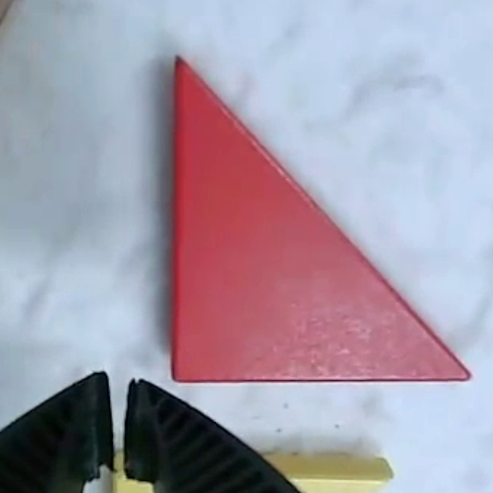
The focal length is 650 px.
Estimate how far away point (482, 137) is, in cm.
13.3
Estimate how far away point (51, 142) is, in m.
0.134
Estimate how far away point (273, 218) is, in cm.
13.1
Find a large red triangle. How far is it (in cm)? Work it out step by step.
Position in the image: (277, 274)
Edge pixels: (171, 358), (327, 215)
Size in pixels = sqrt((327 - 171)^2 + (358 - 215)^2) = 212 px
Actual size ≈ 4.4 cm
Distance = focal length * actual size / size in pixels = 650 * 4.4 / 212 = 13.5 cm
